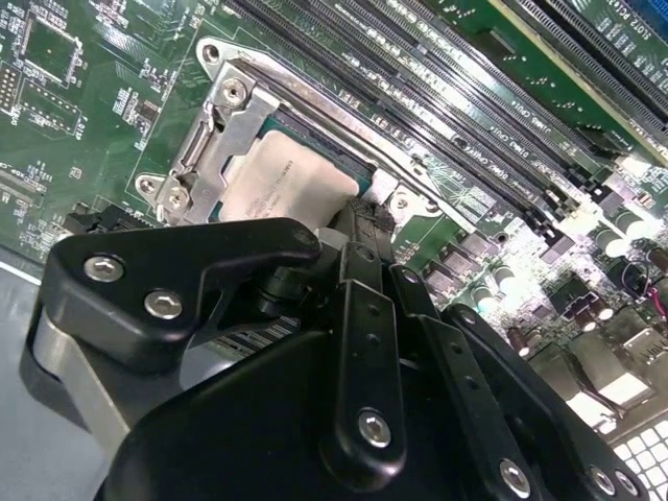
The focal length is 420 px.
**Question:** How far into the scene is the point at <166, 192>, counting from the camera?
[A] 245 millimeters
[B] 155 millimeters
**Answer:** [B] 155 millimeters

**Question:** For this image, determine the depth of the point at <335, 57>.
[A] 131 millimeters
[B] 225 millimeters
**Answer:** [A] 131 millimeters

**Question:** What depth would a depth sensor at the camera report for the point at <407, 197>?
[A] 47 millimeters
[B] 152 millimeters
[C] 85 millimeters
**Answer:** [B] 152 millimeters

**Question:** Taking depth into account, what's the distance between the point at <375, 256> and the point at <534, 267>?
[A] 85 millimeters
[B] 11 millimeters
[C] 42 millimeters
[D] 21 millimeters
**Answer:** [A] 85 millimeters

